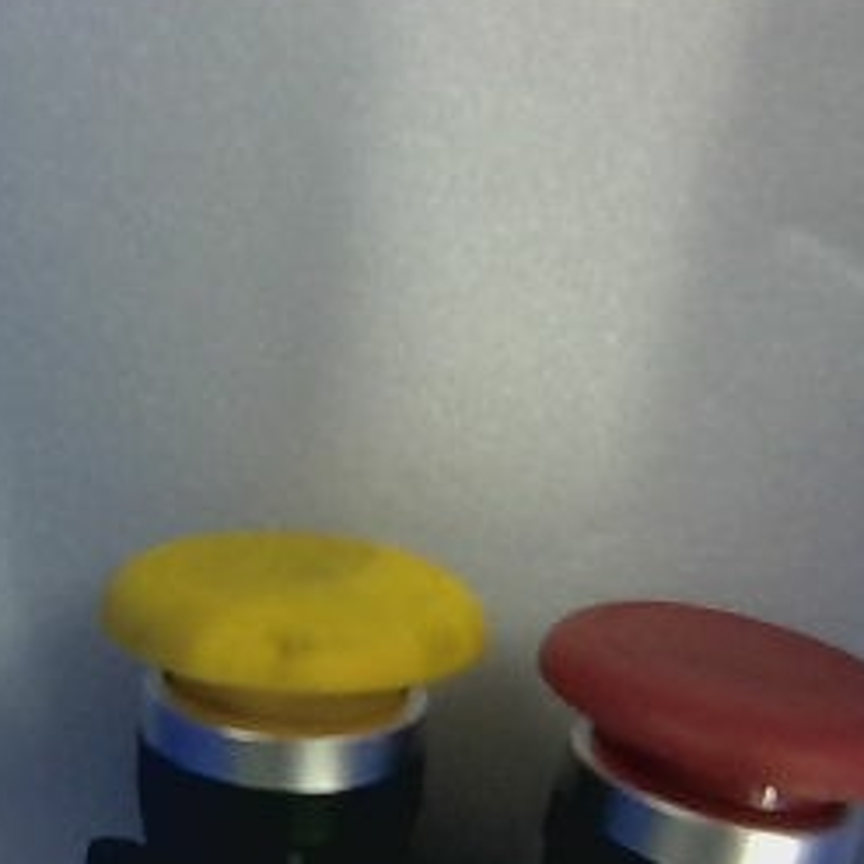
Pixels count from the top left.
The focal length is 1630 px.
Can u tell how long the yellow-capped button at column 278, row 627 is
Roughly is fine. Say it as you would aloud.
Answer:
Forty-one millimetres.
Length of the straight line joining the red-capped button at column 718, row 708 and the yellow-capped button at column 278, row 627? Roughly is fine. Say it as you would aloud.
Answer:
Forty-three millimetres.
